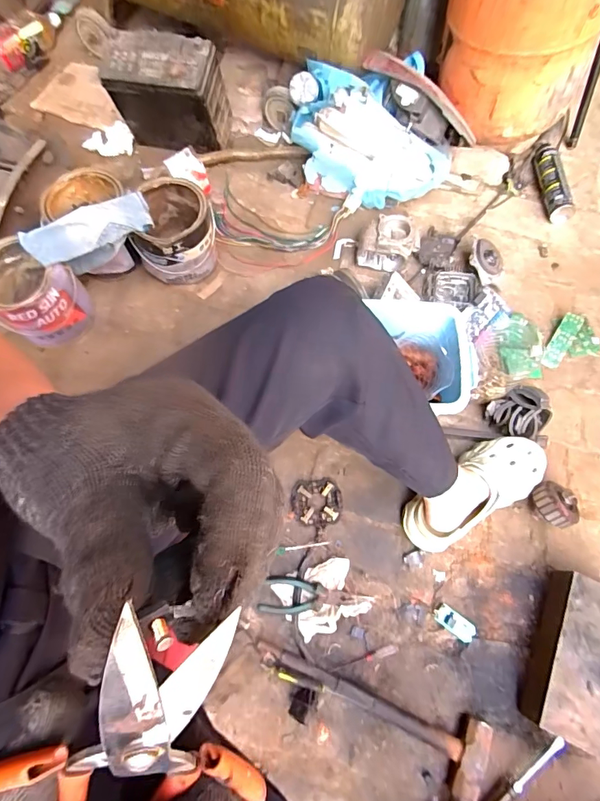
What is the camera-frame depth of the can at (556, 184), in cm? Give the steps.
Edge pixels: (541, 146), (562, 222)
True size parallel to the image plane ~ 17.9 cm
Apparent size = sqrt((562 - 541)**2 + (222 - 146)**2) = 79 px
Focal length ~ 430 px
Distance = focal length * true size / apparent size = 430 * 17.9 / 79 = 97.4 cm
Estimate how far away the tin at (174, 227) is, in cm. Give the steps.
Edge pixels: (173, 177), (173, 285)
True size parallel to the image plane ~ 21.9 cm
Apparent size = 285 - 177 = 108 px
Distance = focal length * true size / apparent size = 430 * 21.9 / 108 = 87.2 cm
